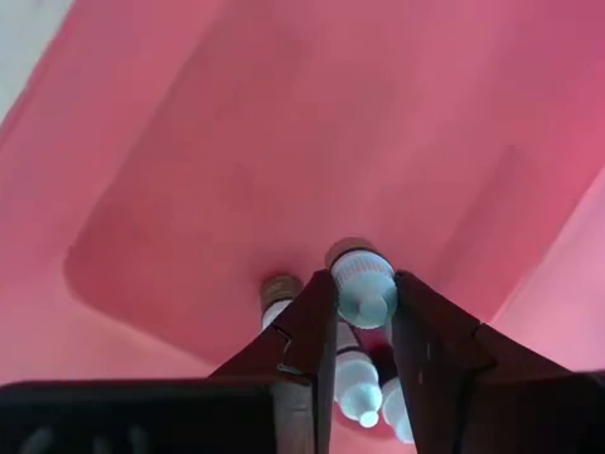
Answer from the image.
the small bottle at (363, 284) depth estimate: 9.6 cm.
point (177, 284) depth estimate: 15.9 cm.
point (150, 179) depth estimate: 14.8 cm.
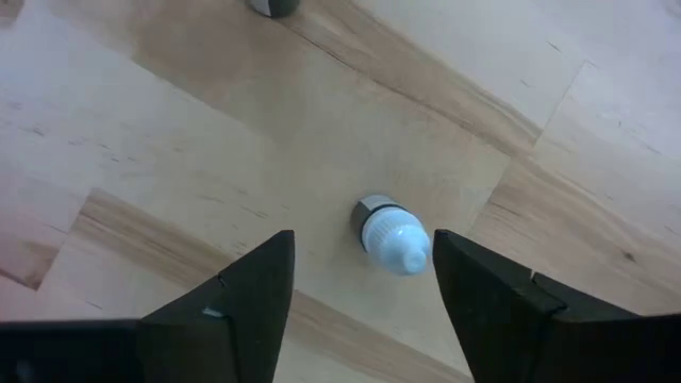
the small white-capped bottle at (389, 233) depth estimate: 9.8 cm.
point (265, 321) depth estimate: 7.6 cm.
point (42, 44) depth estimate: 11.6 cm.
